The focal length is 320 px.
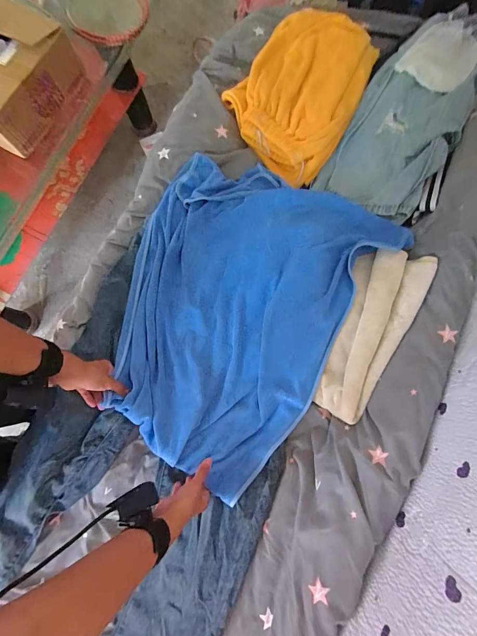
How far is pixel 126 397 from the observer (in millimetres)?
598

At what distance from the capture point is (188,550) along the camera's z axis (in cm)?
59.6

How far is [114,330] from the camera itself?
645mm

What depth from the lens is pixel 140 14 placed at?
2.958 ft

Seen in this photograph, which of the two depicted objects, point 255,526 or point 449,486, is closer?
point 449,486

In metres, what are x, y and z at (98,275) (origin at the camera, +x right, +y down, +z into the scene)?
(-0.295, -0.089, 0.671)

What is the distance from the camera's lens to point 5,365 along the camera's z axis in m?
0.413

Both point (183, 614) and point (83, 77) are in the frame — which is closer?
point (183, 614)

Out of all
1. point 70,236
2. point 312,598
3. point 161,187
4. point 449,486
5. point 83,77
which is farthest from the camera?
point 70,236

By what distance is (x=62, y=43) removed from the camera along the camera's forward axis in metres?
0.713

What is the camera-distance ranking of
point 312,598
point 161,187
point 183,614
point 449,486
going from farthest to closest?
1. point 161,187
2. point 183,614
3. point 312,598
4. point 449,486

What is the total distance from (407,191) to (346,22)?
44.4 centimetres

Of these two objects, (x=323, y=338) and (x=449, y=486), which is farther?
(x=323, y=338)

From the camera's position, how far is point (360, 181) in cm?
67.7

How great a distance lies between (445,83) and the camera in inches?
25.71

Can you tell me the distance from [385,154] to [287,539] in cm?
76.9

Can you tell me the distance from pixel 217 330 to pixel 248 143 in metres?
0.446

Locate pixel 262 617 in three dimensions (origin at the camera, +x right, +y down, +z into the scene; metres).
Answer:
(0.040, 0.501, 0.533)

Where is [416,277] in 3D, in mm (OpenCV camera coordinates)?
(333, -76, 594)

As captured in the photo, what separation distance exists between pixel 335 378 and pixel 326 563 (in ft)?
0.944

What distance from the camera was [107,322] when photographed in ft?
2.114

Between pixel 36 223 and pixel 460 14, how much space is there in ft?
3.971

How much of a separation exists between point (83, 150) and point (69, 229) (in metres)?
0.299
